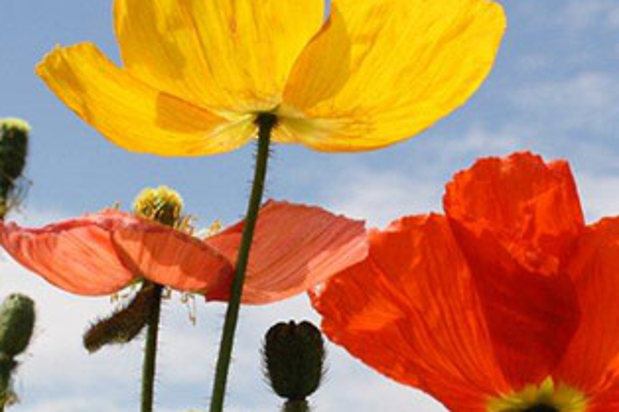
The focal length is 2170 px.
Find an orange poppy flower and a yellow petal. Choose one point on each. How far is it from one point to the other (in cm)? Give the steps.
Orange poppy flower: pixel (529, 296), depth ≈ 35.3 cm
Yellow petal: pixel (389, 64), depth ≈ 35.9 cm
Gap in the image plane ≈ 4.5 cm
Depth gap = 35.9 - 35.3 = 0.6 cm
Distance = sqrt(gap in the image plane^2 + depth gap^2) = sqrt(4.5^2 + 0.6^2) = 4.5 cm
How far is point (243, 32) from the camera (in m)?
0.355
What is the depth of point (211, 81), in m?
0.361
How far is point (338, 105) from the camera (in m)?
0.365
